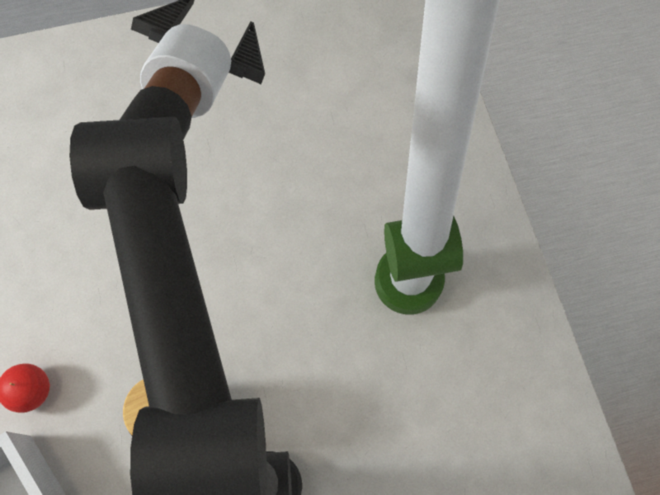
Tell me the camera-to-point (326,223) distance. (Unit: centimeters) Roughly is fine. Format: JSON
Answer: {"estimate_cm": 100}
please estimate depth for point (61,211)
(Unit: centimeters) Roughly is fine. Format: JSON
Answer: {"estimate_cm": 100}
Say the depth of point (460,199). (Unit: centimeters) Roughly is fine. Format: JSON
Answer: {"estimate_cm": 101}
